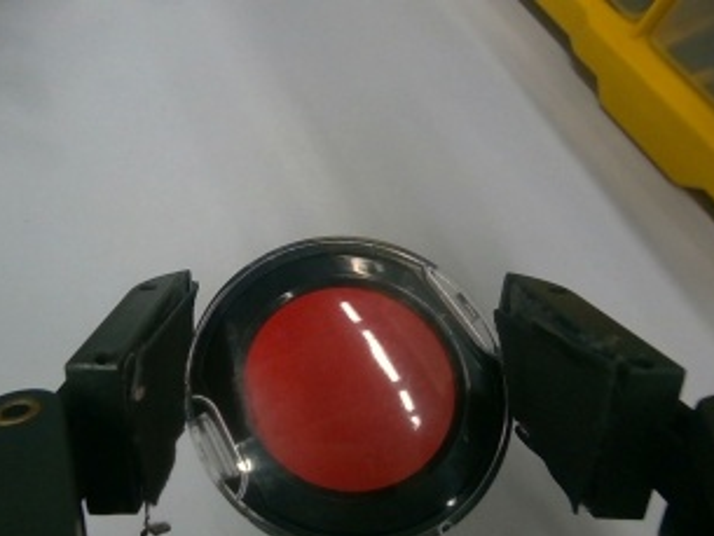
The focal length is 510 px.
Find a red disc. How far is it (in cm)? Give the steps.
Position in the image: (349, 387)
Edge pixels: (290, 300), (407, 475)
Size in the image = √((407 − 290)² + (475 − 300)²) = 211 px
Real size ≈ 3.3 cm
Depth = focal length × real size / size in the image = 510 × 3.3 / 211 = 8.0 cm
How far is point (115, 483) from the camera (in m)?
0.069
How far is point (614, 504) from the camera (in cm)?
7.1
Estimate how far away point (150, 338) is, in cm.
7.5
